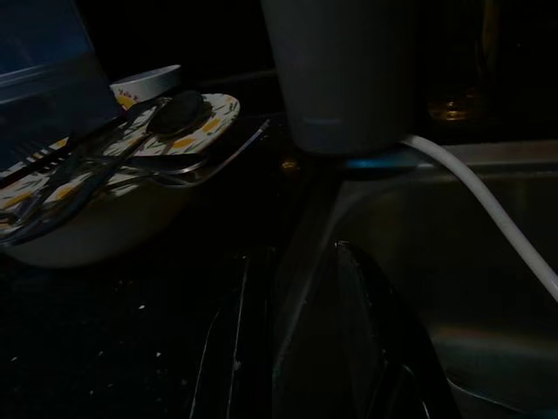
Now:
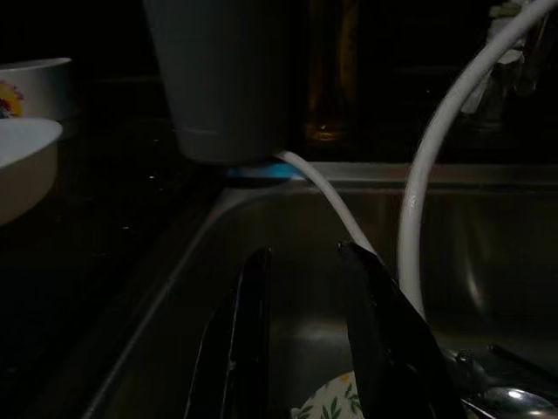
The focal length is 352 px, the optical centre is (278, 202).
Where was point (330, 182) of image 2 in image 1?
[471, 167]
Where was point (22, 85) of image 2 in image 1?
[141, 94]
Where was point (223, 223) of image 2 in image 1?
[349, 220]
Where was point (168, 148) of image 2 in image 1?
[280, 144]
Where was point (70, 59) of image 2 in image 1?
[179, 66]
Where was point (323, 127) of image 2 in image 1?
[449, 104]
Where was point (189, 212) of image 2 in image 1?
[316, 209]
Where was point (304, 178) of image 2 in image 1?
[435, 165]
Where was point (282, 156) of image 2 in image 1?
[409, 142]
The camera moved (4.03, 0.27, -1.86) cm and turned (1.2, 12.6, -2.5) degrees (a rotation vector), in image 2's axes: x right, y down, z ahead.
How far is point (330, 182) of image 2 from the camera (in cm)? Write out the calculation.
Same point in image 1: (471, 167)
Lens distortion: small
With the camera's turn undone = (471, 167) rotated by (-1.2, -12.6, 2.5) degrees = (381, 183)
Shift in x = 381 − 330 = 51 px
Pixels from centre = 381 − 278 = 103 px
Depth = (focal length × move right − pixels from centre × move ahead) ÷ shift = (352 × 4.03 − 103 × (-1.86)) ÷ 51 = (1418.56 − (-191.58)) ÷ 51 = 1610.14 ÷ 51 = 31.6 cm
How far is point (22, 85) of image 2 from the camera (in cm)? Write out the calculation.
Same point in image 1: (141, 94)
Lens distortion: small
With the camera's turn undone = (141, 94) rotated by (-1.2, -12.6, 2.5) degrees = (49, 81)
Shift in x = 49 − 22 = 27 px
Pixels from centre = 49 − 278 = -229 px
Depth = (focal length × move right − pixels from centre × move ahead) ÷ shift = (352 × 4.03 − (-229) × (-1.86)) ÷ 27 = (1418.56 − 425.94) ÷ 27 = 992.62 ÷ 27 = 36.8 cm
